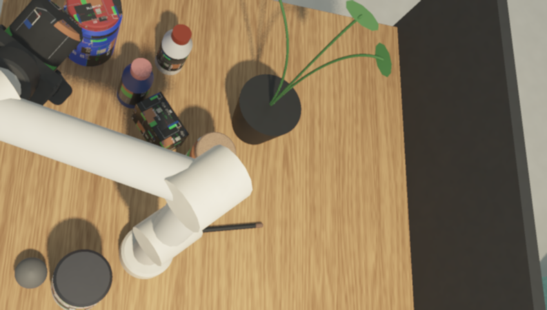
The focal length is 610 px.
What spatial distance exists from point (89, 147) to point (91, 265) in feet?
0.927

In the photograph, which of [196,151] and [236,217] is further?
[236,217]

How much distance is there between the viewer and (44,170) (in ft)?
2.987

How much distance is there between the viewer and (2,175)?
88.8cm

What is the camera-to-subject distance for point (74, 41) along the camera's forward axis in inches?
30.98

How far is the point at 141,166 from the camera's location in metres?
0.558

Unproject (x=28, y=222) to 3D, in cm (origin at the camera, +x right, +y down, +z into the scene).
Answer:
(-35.5, 9.8, 88.1)

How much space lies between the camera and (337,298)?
3.331 ft

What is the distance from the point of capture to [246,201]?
1009 millimetres

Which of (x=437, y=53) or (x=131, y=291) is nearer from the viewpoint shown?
(x=131, y=291)

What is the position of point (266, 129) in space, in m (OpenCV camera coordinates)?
(-0.011, -0.040, 0.954)

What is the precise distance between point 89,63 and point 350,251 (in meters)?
0.533

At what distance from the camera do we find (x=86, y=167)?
1.868 feet

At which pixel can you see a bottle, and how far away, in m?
[135,82], 0.909 m

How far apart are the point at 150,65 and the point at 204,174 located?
40.0cm

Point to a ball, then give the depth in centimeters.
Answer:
(31, 272), 82.4 centimeters

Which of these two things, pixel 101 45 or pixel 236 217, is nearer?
pixel 101 45

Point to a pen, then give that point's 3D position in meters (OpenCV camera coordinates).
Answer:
(232, 227), at (-0.066, 0.117, 0.979)

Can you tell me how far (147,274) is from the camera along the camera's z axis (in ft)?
2.906

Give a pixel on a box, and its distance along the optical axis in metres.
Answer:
(159, 123), 0.933 metres

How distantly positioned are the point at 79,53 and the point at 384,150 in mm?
563
